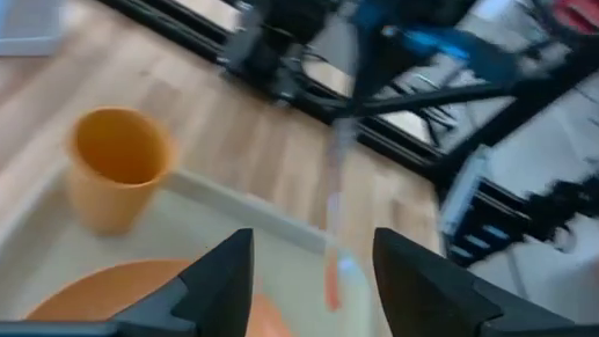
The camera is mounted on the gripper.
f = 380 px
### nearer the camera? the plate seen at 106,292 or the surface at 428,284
surface at 428,284

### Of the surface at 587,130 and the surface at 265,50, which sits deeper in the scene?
surface at 587,130

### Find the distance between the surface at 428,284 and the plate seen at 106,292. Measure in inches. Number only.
11.6

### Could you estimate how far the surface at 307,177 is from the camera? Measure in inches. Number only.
20.7

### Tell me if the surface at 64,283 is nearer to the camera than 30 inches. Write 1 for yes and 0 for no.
1

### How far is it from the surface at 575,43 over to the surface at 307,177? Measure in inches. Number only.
15.2

